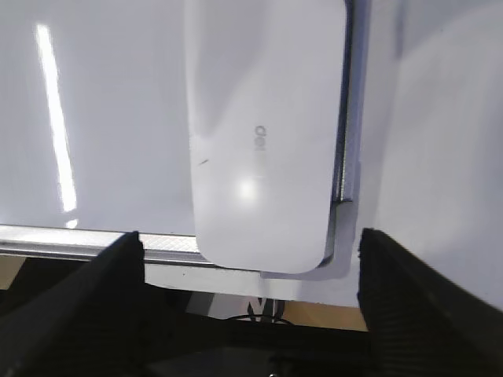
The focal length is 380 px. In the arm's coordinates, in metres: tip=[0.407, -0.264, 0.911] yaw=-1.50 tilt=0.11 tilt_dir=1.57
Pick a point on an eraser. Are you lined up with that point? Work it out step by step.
Eraser: at (264, 133)
Going straight down, the gripper lands at: (259, 187)
Gap right in the image ≈ 0.002 m
Gap up in the image ≈ 0.024 m
Image right, in the arm's axes = (cos(yaw), sin(yaw)) = (cos(-1.50), sin(-1.50)) = (0.071, -0.997)
Image up, in the arm's axes = (-sin(yaw), cos(yaw)) = (0.997, 0.071)
Move = gap right * image right + gap up * image up = 0.002 * (0.071, -0.997) + 0.024 * (0.997, 0.071) = (0.024, 0.000) m
Goal = tip + move = (0.407, -0.264) + (0.024, 0.000) = (0.431, -0.264) m
Distance to move = sqrt(0.024^2 + 0.000^2) = 0.024 m
Lined up (within 0.02 m)? 0.024 >= 0.02, so no
